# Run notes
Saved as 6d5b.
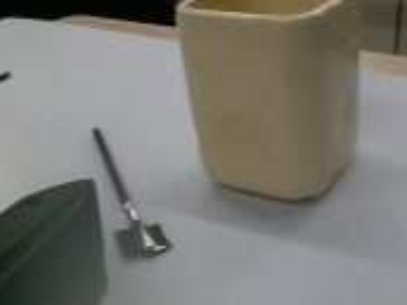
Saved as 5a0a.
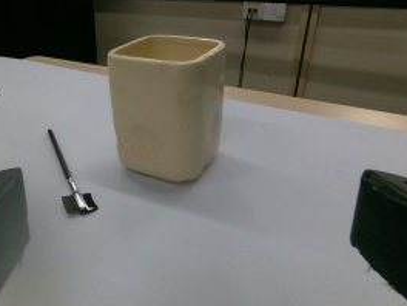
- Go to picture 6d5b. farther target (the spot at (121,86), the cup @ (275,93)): the spot at (121,86)
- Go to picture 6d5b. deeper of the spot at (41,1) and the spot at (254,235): the spot at (41,1)
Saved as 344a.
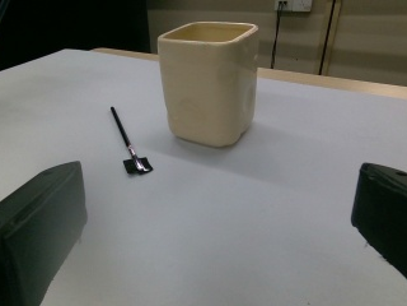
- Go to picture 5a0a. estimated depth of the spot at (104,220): 9.9 inches
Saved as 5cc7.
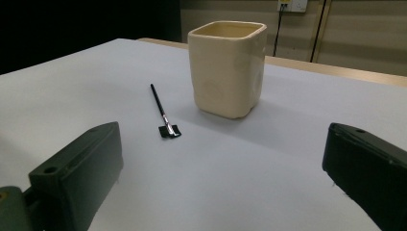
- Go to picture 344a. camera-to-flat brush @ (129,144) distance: 12.0 inches
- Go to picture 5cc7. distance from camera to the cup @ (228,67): 9.3 inches
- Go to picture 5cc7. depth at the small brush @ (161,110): 12.2 inches
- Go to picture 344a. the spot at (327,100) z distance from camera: 14.8 inches
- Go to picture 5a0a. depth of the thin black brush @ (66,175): 11.6 inches
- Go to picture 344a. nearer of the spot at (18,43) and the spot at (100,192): the spot at (100,192)
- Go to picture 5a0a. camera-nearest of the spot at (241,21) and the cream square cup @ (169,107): the cream square cup @ (169,107)
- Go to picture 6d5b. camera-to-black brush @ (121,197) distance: 12.6 inches
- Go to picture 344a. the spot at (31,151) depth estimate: 12.2 inches
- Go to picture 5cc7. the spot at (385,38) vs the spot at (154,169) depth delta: 35.1 inches
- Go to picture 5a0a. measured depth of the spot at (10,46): 40.1 inches
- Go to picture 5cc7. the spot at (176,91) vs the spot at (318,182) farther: the spot at (176,91)
